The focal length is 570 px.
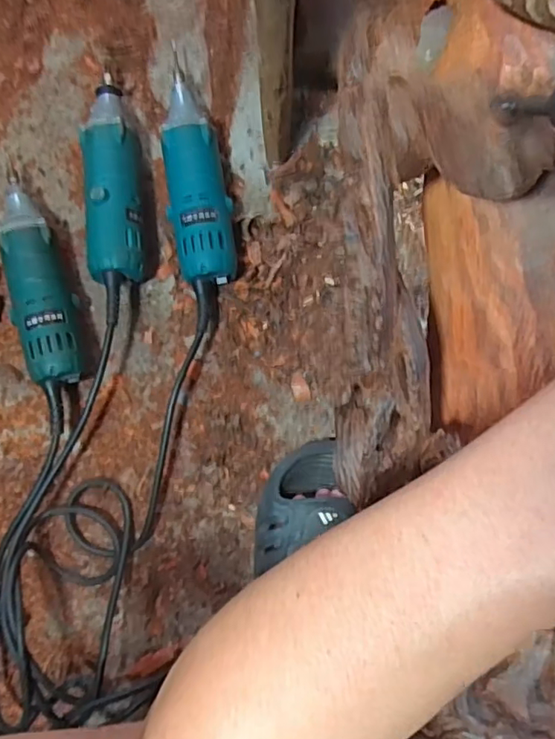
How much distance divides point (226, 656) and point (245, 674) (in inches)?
0.41

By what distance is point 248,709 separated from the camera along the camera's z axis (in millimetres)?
181

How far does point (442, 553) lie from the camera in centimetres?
15.0

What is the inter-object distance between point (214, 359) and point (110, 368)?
0.101m

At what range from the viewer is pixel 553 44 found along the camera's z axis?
0.203m

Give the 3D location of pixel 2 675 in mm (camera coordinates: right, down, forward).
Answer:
(-250, 279, 514)

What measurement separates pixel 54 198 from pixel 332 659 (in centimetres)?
53.2

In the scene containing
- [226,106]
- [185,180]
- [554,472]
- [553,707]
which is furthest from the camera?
[226,106]

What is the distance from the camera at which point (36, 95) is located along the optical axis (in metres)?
0.586

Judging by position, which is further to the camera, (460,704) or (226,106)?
(226,106)

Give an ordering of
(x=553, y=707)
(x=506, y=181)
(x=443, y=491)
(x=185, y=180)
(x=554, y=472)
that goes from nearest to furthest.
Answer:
(x=554, y=472), (x=443, y=491), (x=506, y=181), (x=553, y=707), (x=185, y=180)

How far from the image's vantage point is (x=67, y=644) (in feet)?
1.716

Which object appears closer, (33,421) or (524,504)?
(524,504)

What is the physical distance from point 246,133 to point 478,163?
40.8 centimetres

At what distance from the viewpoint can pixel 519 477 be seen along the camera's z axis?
0.140 metres

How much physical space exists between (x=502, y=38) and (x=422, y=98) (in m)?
0.040

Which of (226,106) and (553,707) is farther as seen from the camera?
(226,106)

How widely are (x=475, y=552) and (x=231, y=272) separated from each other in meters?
0.413

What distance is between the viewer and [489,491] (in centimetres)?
14.5

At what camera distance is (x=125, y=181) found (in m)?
0.516

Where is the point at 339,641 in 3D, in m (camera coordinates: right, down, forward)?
(0.019, 0.081, 0.169)

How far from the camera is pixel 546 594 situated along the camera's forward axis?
137 mm

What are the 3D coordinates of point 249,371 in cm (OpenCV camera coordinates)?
(-2.7, 0.2, 53.9)
